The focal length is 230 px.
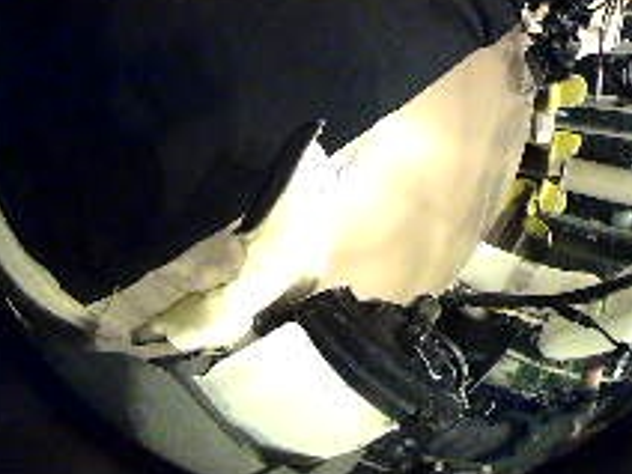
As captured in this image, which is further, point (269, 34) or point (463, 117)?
point (463, 117)

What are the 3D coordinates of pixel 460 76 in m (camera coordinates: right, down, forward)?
(0.131, -0.128, 0.138)

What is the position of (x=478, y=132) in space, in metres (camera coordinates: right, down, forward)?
(0.180, -0.095, 0.194)

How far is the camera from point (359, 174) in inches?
5.64

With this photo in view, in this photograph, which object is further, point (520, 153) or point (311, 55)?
point (520, 153)

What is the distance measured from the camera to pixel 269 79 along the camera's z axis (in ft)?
0.266

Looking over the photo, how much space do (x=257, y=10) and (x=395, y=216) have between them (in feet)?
0.561

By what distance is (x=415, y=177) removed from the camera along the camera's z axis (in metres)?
0.173

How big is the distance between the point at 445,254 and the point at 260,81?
0.949 ft

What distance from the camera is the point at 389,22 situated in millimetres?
80

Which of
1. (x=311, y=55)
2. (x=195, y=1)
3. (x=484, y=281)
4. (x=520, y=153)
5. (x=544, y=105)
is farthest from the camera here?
(x=544, y=105)

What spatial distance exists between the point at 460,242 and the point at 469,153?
0.450 ft

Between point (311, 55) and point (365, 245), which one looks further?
point (365, 245)

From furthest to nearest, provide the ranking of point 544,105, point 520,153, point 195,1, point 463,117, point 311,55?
1. point 544,105
2. point 520,153
3. point 463,117
4. point 311,55
5. point 195,1

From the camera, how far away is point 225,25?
60mm

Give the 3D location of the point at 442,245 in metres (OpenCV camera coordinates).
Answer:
(0.145, 0.023, 0.262)

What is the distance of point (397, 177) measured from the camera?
162 mm

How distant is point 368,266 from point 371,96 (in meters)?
0.140

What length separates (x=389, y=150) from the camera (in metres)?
0.144

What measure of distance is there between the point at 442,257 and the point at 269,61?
289mm

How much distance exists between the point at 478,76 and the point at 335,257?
0.223m

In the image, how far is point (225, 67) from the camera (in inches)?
2.82

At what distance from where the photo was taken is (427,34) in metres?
0.093
